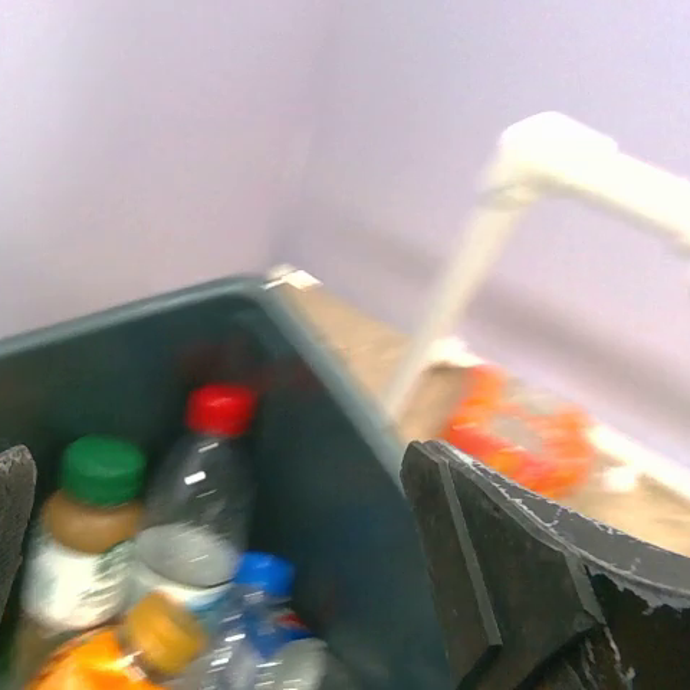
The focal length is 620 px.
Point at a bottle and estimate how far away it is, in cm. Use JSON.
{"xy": [201, 489], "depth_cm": 34.2}
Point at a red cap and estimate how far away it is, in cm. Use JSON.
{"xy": [222, 403], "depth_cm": 33.1}
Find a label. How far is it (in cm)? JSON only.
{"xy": [74, 592], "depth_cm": 31.2}
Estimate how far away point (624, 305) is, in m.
0.609
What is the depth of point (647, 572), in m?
0.072
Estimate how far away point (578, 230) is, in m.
0.593
